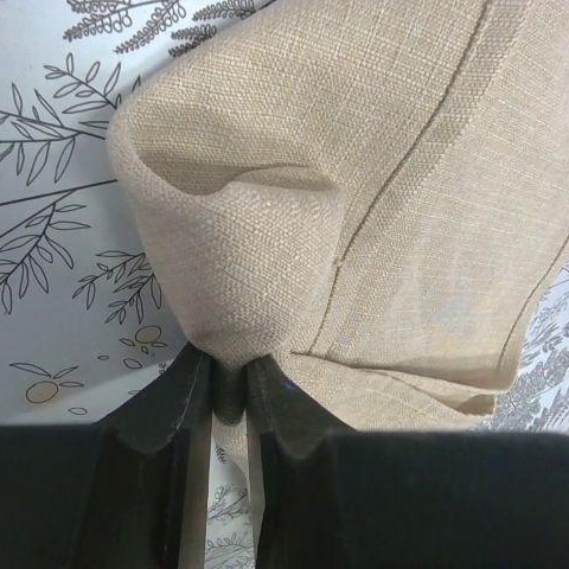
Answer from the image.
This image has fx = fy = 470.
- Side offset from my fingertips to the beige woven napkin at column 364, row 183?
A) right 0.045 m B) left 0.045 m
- A)
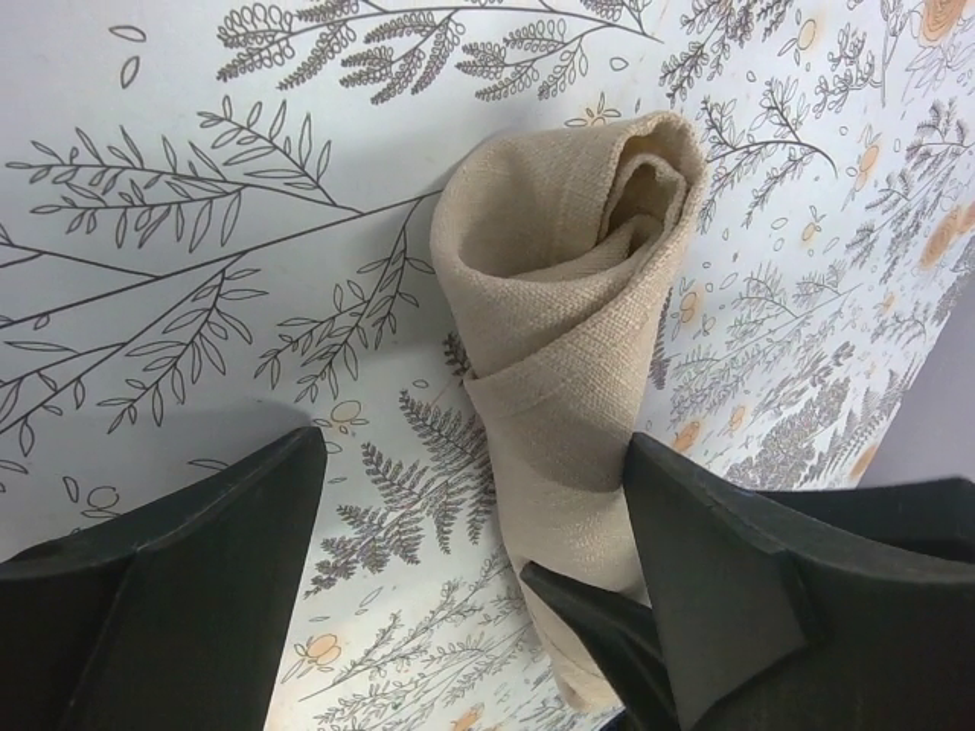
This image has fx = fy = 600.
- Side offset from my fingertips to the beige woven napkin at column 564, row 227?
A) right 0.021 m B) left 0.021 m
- A)
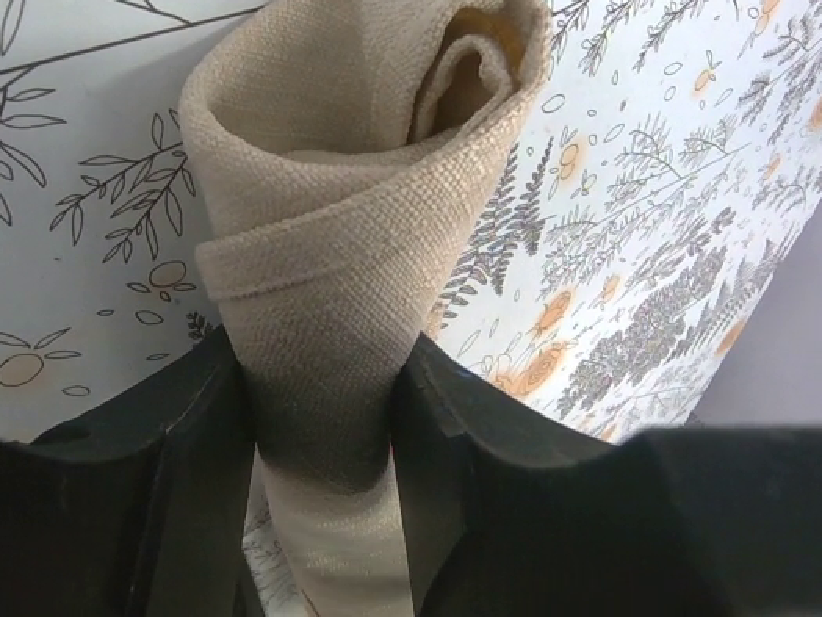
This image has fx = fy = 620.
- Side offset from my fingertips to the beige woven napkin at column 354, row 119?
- Right 0.007 m.
